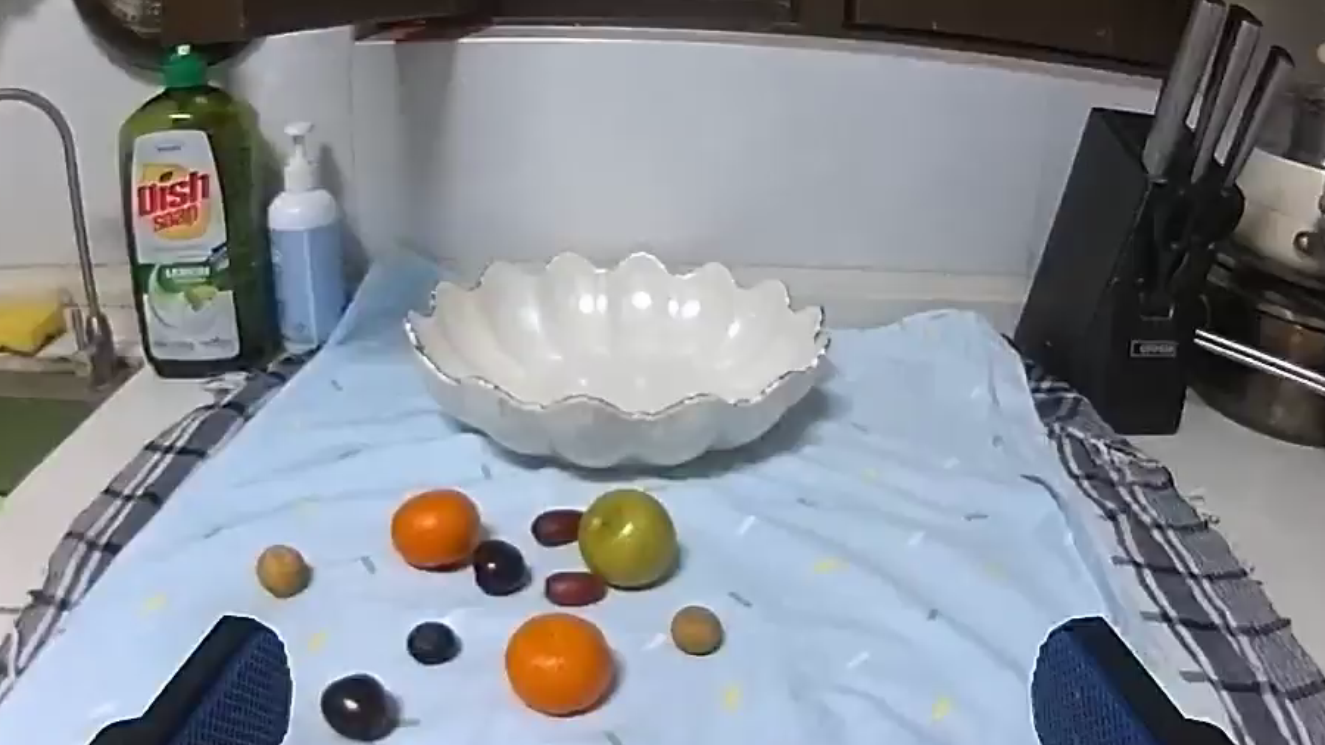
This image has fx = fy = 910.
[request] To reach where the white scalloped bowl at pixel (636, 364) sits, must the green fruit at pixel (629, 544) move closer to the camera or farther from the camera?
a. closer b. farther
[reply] b
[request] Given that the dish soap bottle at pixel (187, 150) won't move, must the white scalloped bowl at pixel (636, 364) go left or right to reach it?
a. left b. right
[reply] a
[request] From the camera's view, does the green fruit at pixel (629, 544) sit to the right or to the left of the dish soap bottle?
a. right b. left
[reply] a
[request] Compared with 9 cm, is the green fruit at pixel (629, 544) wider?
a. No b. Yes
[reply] a
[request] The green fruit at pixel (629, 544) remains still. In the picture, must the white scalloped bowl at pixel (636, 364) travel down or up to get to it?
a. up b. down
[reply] b
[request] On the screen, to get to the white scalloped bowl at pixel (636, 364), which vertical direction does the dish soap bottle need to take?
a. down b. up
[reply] a
